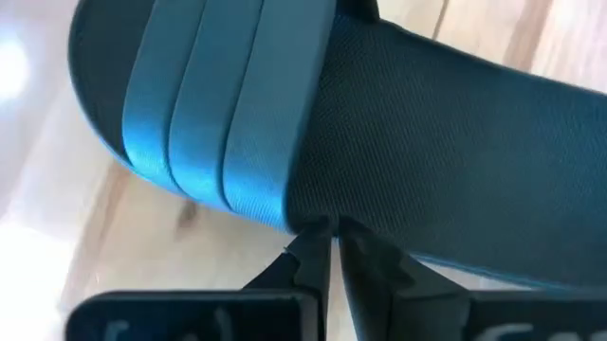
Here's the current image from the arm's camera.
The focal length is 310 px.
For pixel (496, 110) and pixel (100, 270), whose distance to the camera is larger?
pixel (100, 270)
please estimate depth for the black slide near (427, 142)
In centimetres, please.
13.5 cm
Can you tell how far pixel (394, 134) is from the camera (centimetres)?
13.4 cm
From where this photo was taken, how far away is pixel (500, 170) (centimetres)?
13.4 cm
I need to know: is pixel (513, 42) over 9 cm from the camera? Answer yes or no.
yes
